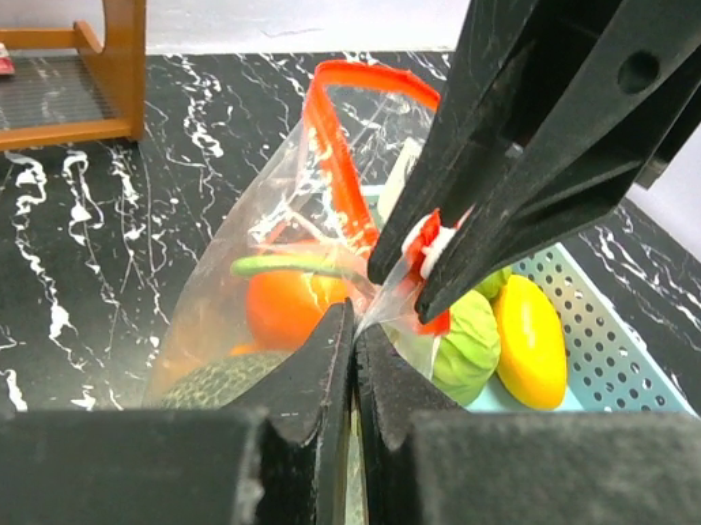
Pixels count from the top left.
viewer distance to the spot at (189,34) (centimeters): 67.7
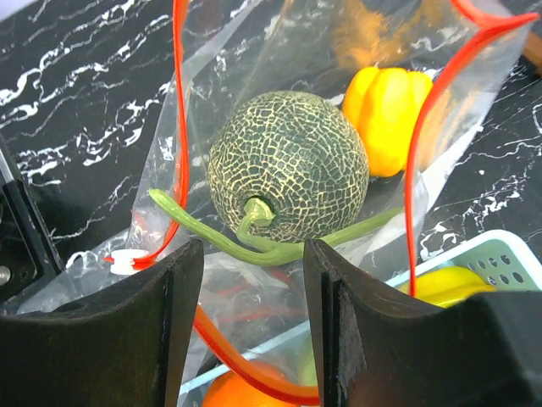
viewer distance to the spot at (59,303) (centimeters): 33.8
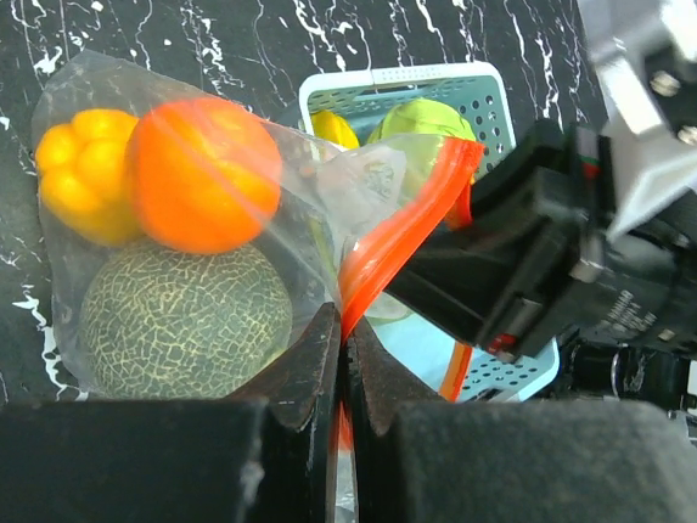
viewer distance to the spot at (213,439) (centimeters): 3.2
